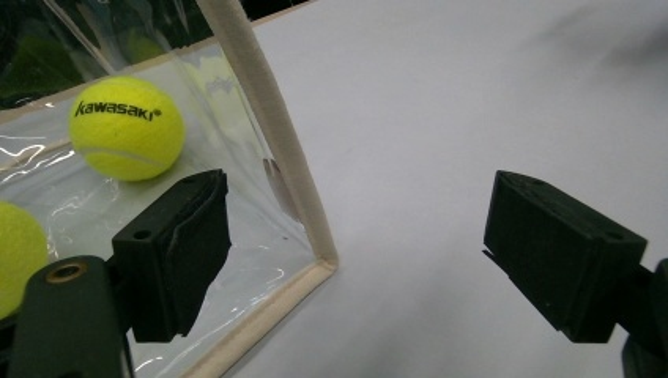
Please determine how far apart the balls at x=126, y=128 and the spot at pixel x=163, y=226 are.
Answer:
6.1 inches
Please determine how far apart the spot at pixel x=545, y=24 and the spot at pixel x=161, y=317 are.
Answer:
18.1 inches
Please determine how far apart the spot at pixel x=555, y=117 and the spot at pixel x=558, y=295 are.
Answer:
8.6 inches
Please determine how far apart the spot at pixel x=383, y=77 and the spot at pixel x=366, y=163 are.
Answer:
5.0 inches
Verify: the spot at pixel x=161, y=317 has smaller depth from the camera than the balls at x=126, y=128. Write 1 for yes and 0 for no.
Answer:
1
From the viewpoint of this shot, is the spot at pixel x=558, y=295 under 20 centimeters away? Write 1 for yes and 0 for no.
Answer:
1
